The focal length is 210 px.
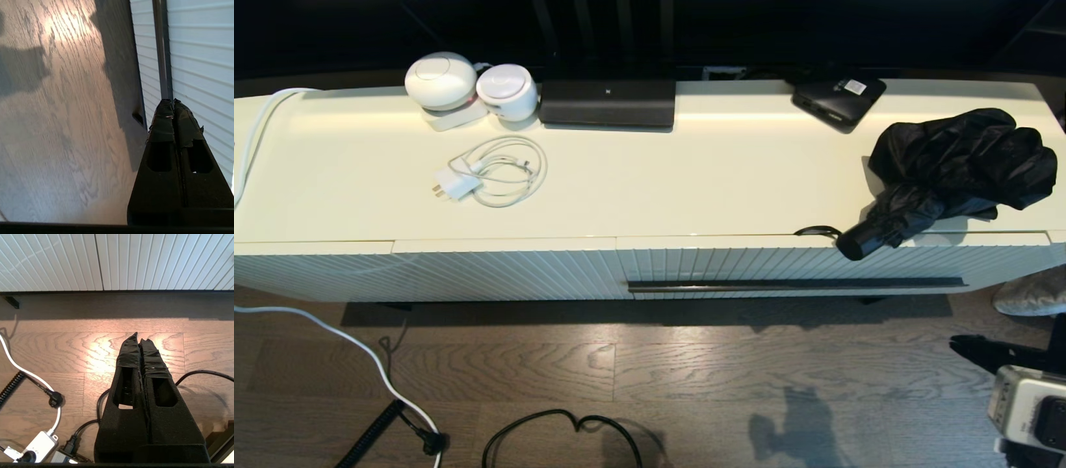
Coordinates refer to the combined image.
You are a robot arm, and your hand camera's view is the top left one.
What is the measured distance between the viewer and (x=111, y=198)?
76.8cm

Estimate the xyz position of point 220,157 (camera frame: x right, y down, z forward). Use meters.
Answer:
(0.146, 0.058, 0.277)

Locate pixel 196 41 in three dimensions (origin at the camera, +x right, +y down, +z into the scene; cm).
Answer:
(10.4, -10.0, 26.0)

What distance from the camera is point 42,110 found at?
0.583 m

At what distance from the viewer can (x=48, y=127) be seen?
1.978 ft

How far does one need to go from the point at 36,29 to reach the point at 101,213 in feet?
2.053

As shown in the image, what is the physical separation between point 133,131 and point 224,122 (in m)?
0.450

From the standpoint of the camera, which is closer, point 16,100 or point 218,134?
point 218,134

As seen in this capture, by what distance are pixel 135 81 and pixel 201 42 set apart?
379mm

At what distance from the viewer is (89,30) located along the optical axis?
0.543 metres

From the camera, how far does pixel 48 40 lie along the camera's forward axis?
52.7 cm

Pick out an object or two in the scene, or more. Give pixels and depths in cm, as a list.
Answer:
- handle bar [161, 49]: 33.3 cm

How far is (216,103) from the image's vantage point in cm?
25.6

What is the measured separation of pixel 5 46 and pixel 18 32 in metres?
0.041

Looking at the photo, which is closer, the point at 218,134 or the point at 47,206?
the point at 218,134

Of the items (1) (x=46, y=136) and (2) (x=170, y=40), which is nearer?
(2) (x=170, y=40)

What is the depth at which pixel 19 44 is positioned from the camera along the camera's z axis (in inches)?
20.27

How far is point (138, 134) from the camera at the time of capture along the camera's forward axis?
700 millimetres
